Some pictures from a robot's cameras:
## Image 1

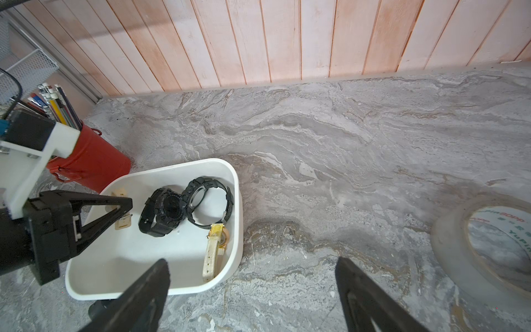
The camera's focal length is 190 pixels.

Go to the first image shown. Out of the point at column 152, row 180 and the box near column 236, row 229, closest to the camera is the box near column 236, row 229.
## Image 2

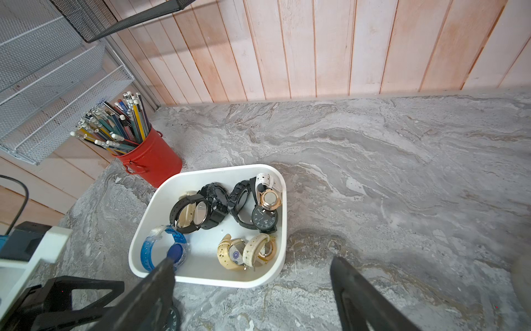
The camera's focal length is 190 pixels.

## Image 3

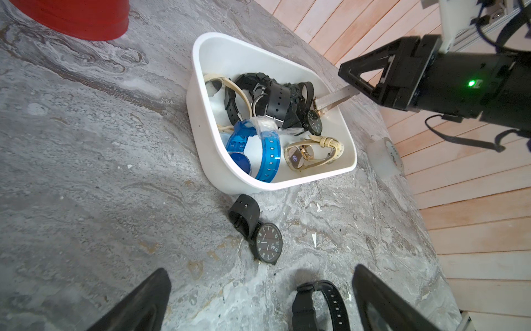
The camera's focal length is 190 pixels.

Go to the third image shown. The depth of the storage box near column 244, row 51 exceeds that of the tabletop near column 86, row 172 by 7 cm.
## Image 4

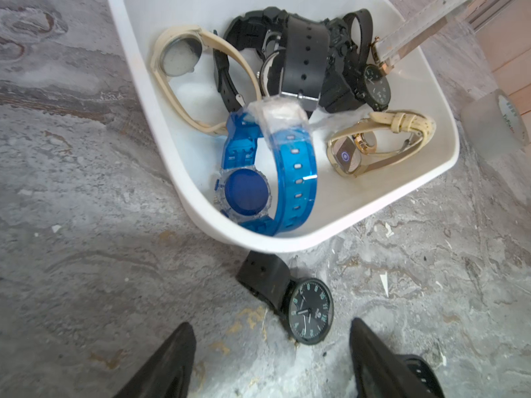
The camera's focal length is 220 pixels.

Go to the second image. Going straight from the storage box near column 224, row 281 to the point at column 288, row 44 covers 45 cm.
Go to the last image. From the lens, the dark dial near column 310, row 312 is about 15 cm away.
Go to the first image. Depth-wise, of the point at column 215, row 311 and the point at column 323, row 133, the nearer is the point at column 215, row 311.
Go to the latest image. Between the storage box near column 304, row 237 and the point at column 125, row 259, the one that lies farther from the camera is the point at column 125, row 259.
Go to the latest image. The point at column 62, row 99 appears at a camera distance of 13 cm.
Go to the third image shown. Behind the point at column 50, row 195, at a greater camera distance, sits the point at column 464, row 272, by 41 cm.
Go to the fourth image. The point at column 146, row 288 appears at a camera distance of 12 cm.
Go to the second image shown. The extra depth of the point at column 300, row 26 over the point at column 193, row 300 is 11 cm.
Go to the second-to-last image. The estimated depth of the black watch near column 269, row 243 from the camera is 20 cm.
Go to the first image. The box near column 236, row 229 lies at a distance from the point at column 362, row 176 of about 21 cm.
